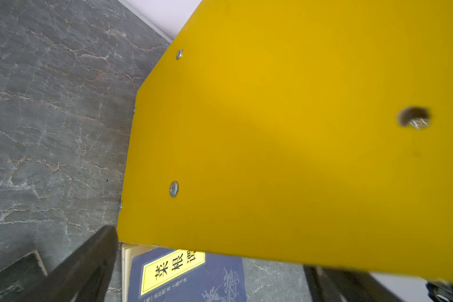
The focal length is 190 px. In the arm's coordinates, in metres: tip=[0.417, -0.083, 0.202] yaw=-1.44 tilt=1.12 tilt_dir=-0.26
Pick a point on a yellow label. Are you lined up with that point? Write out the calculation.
Yellow label: pixel (180, 261)
Where the gripper would land if lowered straight down: (100, 243)
Error right in the image ≈ 0.088 m
Error up in the image ≈ -0.020 m
Image right, in the arm's axes = (cos(yaw), sin(yaw)) = (cos(-1.44), sin(-1.44)) = (0.130, -0.991)
Image up, in the arm's axes = (-sin(yaw), cos(yaw)) = (0.991, 0.130)
Move = error right · image right + error up · image up = 0.088 · (0.130, -0.991) + (-0.020) · (0.991, 0.130) = (-0.008, -0.090) m
Target = tip + move = (0.417, -0.083) + (-0.008, -0.090) = (0.409, -0.173) m
Length of the move = √((-0.008)² + (-0.090)²) = 0.090 m
Lined up (within 0.02 m)? 0.090 ≥ 0.02, so no
